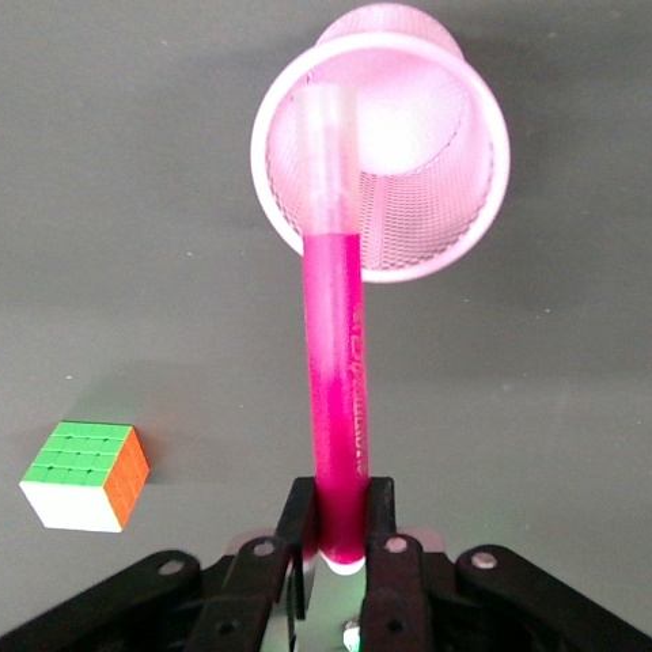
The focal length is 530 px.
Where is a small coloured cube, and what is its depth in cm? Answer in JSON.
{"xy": [82, 482], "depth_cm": 37.9}
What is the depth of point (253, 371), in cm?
37.9
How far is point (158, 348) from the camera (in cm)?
36.7
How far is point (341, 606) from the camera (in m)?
0.610
